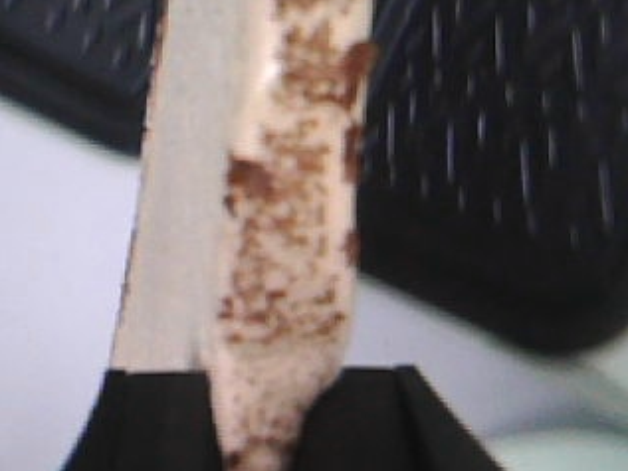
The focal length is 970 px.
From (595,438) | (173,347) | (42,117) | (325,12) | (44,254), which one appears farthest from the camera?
(44,254)

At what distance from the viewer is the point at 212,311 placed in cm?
9.8

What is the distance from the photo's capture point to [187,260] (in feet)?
0.375

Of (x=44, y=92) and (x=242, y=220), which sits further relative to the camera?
(x=44, y=92)

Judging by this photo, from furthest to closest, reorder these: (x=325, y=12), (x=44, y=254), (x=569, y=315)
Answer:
(x=44, y=254) → (x=569, y=315) → (x=325, y=12)

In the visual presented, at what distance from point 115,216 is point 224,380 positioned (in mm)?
395

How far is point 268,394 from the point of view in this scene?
3.84 inches

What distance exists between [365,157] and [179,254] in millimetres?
197

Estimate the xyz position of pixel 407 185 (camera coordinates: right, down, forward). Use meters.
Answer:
(0.028, -0.015, 0.298)

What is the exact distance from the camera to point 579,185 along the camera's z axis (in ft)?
0.861

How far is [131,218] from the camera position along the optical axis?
0.472 metres

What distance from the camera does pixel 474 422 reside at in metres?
0.323

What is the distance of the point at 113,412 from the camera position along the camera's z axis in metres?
0.098

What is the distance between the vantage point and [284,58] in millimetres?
92

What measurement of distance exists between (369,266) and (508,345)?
5.3cm

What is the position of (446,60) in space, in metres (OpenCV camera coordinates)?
(0.041, -0.055, 0.307)

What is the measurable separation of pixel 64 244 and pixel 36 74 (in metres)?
0.219

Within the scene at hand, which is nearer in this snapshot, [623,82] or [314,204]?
[314,204]

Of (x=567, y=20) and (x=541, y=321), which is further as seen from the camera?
(x=567, y=20)

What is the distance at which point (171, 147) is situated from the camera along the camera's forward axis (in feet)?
0.440

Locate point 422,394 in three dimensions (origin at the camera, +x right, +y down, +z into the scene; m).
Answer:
(0.011, 0.016, 0.101)

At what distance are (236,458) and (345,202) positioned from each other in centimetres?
2.7

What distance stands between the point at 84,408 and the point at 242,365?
14.57 inches
